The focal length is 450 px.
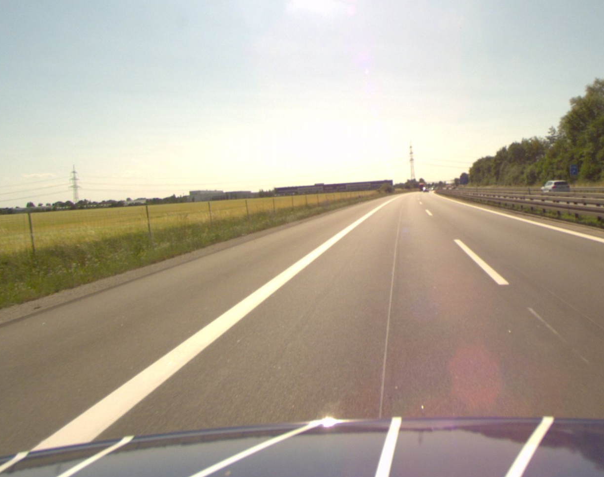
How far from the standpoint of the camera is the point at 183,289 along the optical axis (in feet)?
28.3

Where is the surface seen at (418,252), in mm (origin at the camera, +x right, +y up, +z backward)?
(2934, -355, -10878)

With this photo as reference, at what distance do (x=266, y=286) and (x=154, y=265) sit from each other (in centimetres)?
478

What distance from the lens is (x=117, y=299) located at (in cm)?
832

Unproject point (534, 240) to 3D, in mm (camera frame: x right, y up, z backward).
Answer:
(6584, -107, -11648)

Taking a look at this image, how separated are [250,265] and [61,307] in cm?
370

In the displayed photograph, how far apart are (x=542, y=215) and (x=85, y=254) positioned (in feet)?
56.9

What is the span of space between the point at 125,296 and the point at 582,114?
74939 mm

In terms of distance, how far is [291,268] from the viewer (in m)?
9.87

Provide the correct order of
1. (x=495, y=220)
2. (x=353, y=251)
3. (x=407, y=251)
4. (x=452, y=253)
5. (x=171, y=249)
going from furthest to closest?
1. (x=495, y=220)
2. (x=171, y=249)
3. (x=353, y=251)
4. (x=407, y=251)
5. (x=452, y=253)

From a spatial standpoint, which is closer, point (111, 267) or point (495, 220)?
point (111, 267)

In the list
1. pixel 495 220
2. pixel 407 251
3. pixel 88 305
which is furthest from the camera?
pixel 495 220

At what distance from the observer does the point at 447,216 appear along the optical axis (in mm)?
22637

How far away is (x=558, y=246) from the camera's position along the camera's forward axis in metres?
10.2

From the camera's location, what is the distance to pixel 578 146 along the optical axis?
198ft

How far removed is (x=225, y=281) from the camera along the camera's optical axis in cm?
913

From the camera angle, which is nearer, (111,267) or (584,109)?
(111,267)

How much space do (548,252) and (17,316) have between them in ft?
33.0

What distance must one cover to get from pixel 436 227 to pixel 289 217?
40.1ft

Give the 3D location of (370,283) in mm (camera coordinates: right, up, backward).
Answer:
(1255, -789, -7915)

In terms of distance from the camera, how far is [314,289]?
7.75 meters

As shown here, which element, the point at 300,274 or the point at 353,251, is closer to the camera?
the point at 300,274

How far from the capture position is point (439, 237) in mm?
13524
